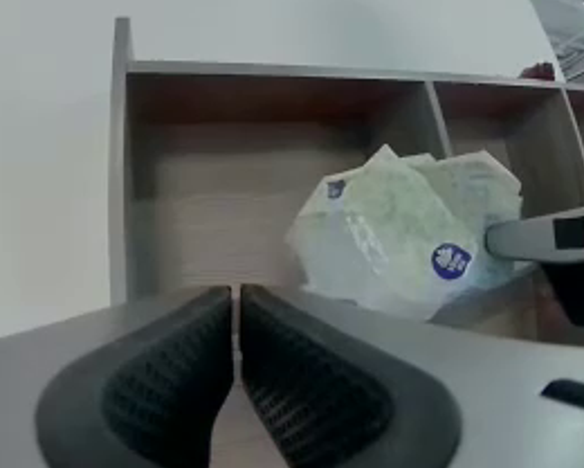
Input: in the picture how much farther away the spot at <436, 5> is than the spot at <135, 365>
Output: 47.8 centimeters
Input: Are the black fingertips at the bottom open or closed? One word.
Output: Closed
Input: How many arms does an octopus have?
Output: An octopus has eight arms.
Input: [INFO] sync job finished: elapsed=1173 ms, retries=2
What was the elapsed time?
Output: 1173 ms
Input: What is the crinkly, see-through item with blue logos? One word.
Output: Package
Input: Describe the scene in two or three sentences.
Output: A pale, see-through plastic package with dark blue logos is in front of a grey wood-look unit divided into compartments. Two black textured gripper fingers are at the bottom, and part of another grey and black device reaches in from the right. The background is mostly plain white.
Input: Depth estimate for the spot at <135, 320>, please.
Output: 8.5 centimeters
